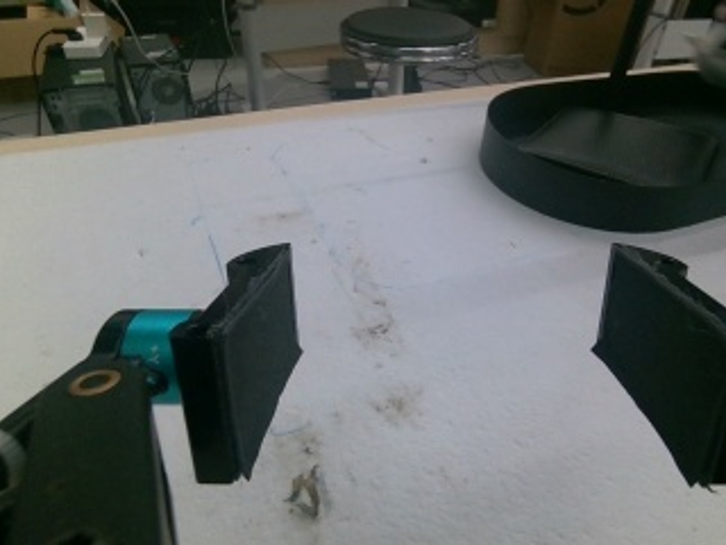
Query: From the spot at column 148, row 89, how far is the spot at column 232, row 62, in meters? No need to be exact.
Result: Straight line: 0.83 m.
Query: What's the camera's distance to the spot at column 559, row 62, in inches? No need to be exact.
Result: The camera is 94 in from the spot at column 559, row 62.
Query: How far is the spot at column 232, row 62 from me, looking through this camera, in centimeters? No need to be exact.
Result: Close to 217 cm.
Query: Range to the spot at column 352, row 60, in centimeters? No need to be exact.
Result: It's 234 cm away.
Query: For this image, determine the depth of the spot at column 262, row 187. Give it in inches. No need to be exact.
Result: That's 12 in.
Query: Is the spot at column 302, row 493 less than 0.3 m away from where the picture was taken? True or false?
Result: True.
